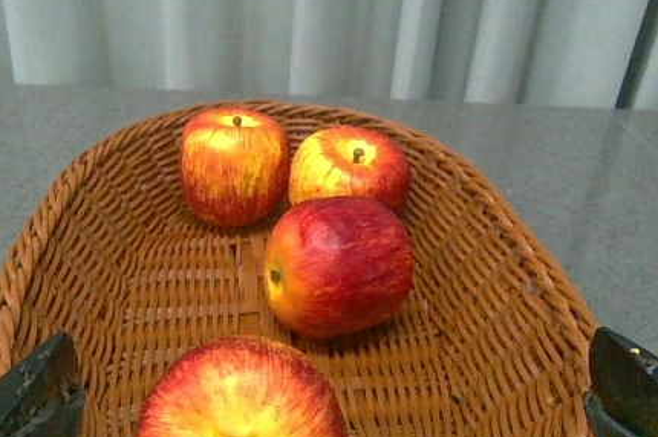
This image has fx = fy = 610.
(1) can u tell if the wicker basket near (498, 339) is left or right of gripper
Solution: right
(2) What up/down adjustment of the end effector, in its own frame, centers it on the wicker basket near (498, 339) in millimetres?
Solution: down 116 millimetres
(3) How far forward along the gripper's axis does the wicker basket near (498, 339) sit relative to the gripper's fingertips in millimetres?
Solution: 128 millimetres
